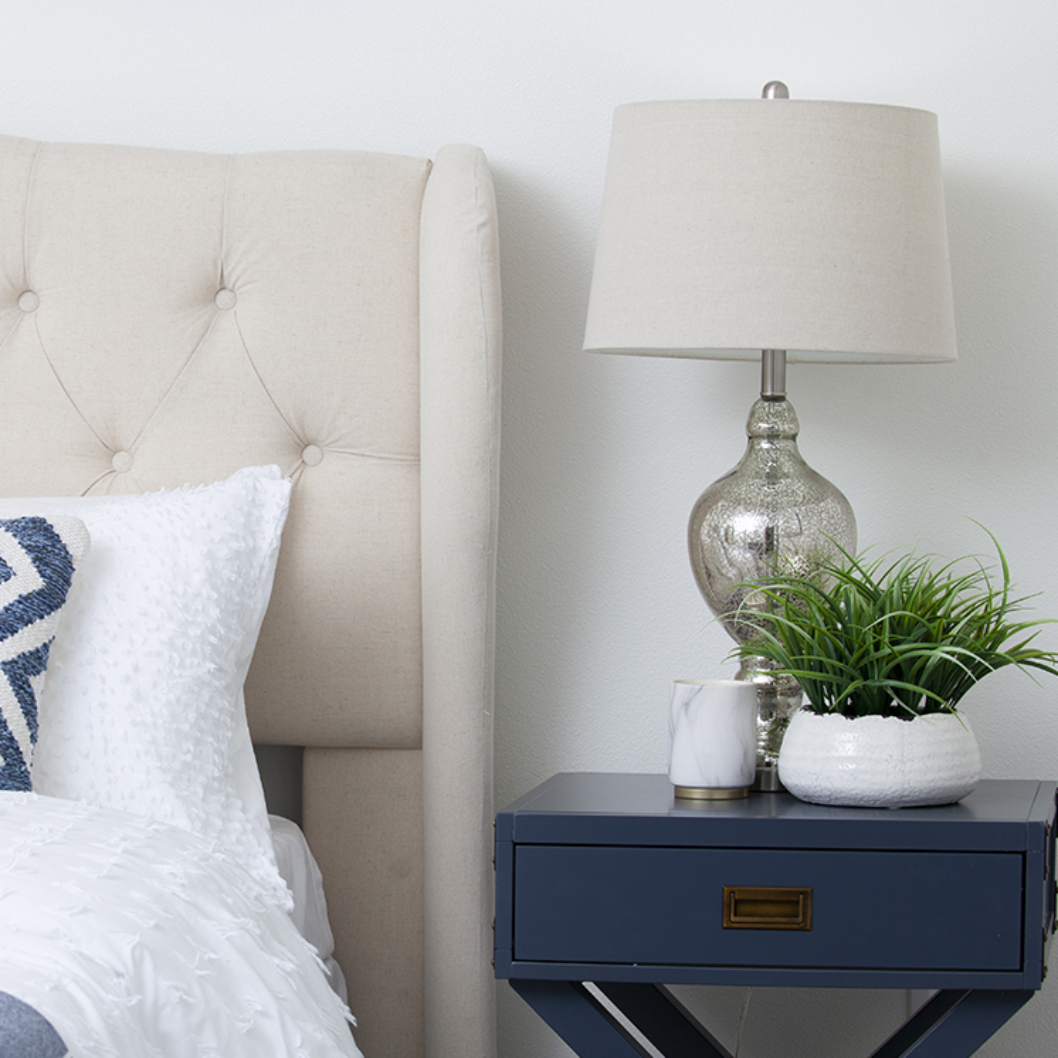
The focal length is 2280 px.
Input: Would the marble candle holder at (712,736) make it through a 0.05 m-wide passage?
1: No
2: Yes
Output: 1
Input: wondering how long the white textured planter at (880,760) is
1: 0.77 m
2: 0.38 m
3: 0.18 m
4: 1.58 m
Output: 3
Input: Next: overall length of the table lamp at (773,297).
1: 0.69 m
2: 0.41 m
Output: 1
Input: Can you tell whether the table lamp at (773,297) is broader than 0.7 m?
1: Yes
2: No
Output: 2
